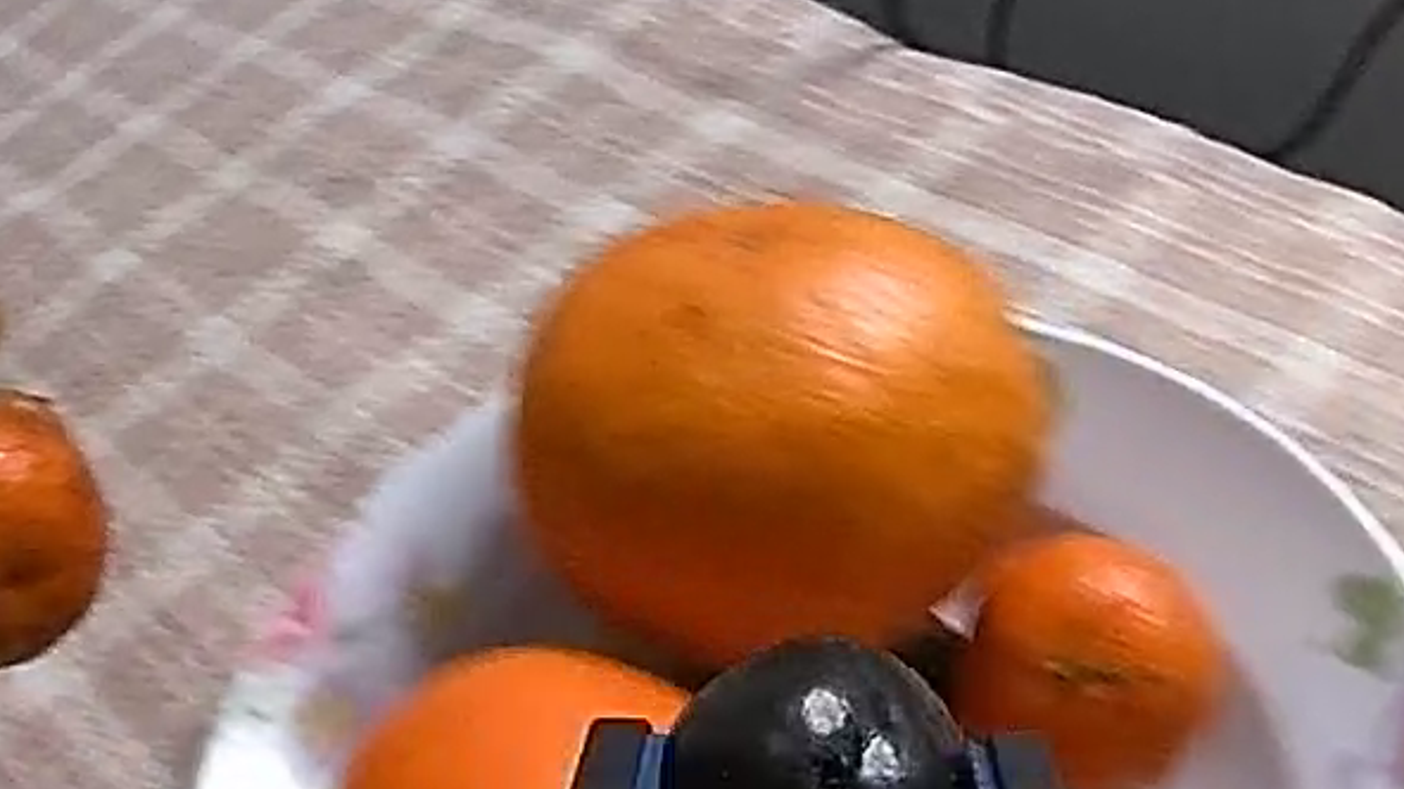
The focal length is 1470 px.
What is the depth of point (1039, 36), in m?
0.51
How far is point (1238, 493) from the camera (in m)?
0.21
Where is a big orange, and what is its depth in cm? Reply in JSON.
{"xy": [782, 417], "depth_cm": 16.9}
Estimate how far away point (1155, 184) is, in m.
0.31
